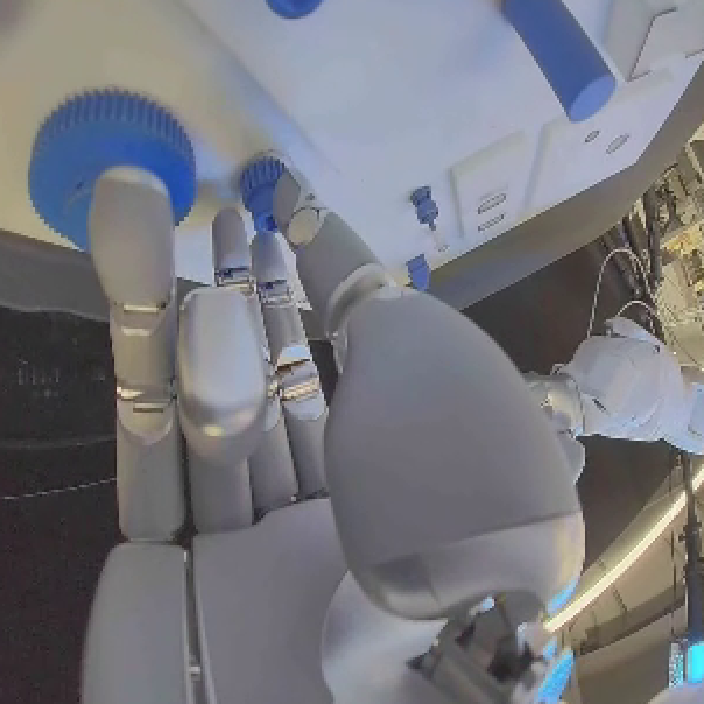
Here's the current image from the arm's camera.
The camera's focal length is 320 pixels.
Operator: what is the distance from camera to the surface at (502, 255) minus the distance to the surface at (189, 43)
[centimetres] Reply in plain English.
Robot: The surface at (502, 255) sits 32.1 centimetres further back.
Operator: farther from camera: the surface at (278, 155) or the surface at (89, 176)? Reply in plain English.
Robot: The more distant is the surface at (278, 155).
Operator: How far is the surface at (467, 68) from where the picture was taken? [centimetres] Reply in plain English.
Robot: Depth: 8.9 centimetres.
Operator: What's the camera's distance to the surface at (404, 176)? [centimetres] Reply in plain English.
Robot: Roughly 15.9 centimetres.
